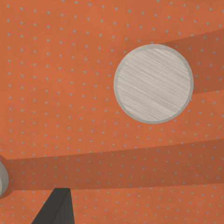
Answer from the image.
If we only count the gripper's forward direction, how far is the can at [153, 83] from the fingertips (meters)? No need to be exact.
Roughly 0.11 meters.
